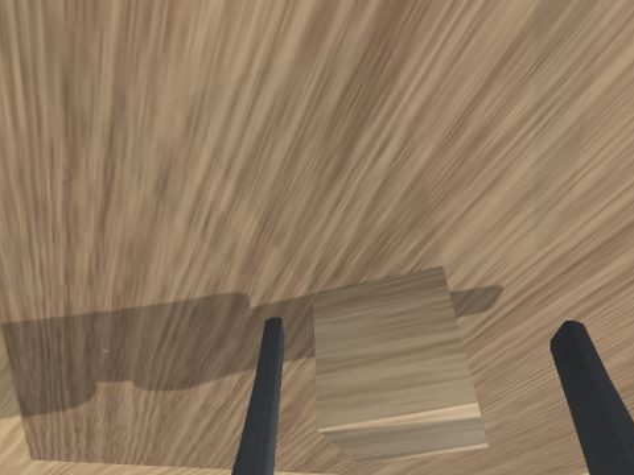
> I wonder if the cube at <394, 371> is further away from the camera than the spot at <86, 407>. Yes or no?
No
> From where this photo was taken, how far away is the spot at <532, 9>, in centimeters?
7.1
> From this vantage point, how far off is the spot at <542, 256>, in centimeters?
12.1
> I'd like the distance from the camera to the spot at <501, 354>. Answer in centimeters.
16.6
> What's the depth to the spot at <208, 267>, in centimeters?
12.0
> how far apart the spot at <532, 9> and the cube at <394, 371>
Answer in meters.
0.081
